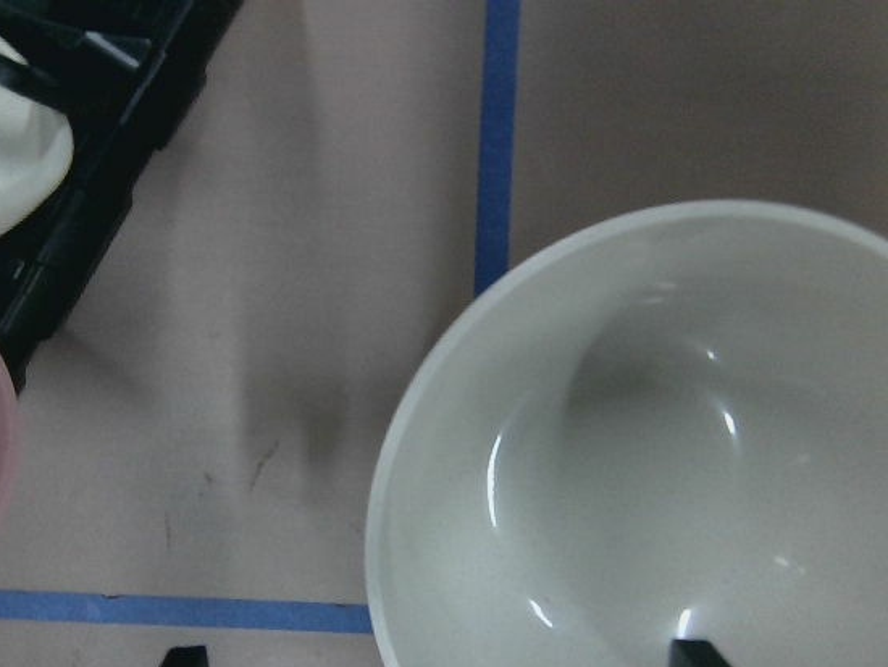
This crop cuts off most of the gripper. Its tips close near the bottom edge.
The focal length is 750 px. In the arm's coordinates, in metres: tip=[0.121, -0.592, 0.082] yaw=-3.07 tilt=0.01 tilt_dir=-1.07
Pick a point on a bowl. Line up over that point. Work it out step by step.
Bowl: at (635, 459)
Where the gripper would land: (417, 545)
Offset right in the image ≈ 0.067 m
Offset up in the image ≈ 0.026 m
Image right, in the arm's axes = (cos(yaw), sin(yaw)) = (cos(-3.07), sin(-3.07)) = (-0.997, -0.072)
Image up, in the arm's axes = (-sin(yaw), cos(yaw)) = (0.072, -0.997)
Move = offset right × image right + offset up × image up = 0.067 × (-0.997, -0.072) + 0.026 × (0.072, -0.997) = (-0.065, -0.031) m
New position = tip + move = (0.121, -0.592) + (-0.065, -0.031) = (0.056, -0.623) m
Length of the move = √((-0.065)² + (-0.031)²) = 0.072 m
Lined up before moving (within 0.02 m)? 0.072 ≥ 0.02, so no
